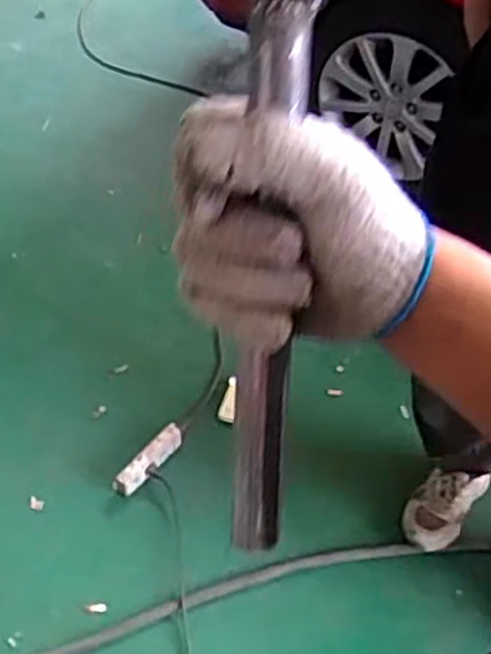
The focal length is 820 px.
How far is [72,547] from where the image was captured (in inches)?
63.80

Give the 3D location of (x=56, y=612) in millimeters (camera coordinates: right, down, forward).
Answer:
(-347, 522, 1544)

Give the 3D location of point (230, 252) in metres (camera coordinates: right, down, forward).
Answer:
(-0.006, -0.033, 0.353)

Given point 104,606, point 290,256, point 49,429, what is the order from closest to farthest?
point 290,256 → point 104,606 → point 49,429

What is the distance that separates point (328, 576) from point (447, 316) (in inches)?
50.40

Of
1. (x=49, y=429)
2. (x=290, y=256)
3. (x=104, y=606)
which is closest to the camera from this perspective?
(x=290, y=256)

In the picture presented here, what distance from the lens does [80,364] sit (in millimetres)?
1897

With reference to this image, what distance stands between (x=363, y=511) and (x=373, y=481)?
0.203 feet

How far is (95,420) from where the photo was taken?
1.848 metres

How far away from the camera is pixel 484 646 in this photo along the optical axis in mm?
1575

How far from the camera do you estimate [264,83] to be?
33.4 centimetres

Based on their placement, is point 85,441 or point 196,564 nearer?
point 196,564

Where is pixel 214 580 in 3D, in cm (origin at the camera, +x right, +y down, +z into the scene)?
(-5.8, 46.8, 156.0)

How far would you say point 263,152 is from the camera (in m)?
0.322

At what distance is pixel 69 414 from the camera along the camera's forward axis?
6.032 feet

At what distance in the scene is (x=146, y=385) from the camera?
1.917m

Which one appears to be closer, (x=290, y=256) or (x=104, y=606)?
(x=290, y=256)

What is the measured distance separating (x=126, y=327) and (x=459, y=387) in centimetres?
157.9

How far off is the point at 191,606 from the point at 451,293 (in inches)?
49.99

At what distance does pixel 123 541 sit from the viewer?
1.623 metres

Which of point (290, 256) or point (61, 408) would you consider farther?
point (61, 408)

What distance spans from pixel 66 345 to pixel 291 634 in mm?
814

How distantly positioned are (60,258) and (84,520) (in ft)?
2.363
